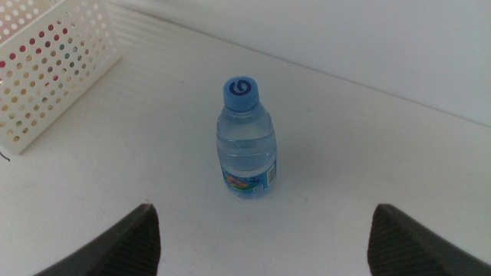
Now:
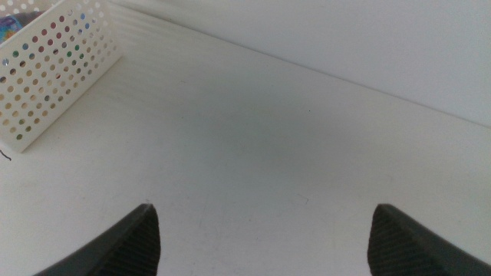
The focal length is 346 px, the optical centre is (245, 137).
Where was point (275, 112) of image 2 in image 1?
[273, 113]
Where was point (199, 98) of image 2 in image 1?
[197, 100]
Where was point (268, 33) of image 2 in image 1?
[267, 34]
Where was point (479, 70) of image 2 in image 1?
[480, 67]
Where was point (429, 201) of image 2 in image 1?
[430, 202]
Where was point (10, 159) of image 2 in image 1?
[9, 159]
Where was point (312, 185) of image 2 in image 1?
[311, 186]
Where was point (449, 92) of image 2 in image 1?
[450, 91]
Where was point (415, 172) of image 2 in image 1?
[416, 173]
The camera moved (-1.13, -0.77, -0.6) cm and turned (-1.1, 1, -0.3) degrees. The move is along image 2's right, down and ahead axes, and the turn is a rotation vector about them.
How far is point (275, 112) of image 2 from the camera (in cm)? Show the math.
Match in image 1: (273, 113)
Lens distortion: small
Corrected for the turn = (273, 113) rotated by (1.1, -1, 0.3) degrees = (267, 106)
Parallax in x = 267 - 275 = -8 px, too small to triangulate
Depth by eye ≈ 53.6 cm
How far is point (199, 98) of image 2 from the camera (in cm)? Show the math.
Match in image 1: (197, 100)
Lens distortion: small
Corrected for the turn = (197, 100) rotated by (1.1, -1, 0.3) degrees = (191, 93)
Parallax in x = 191 - 199 = -8 px, too small to triangulate
Depth by eye ≈ 54.6 cm
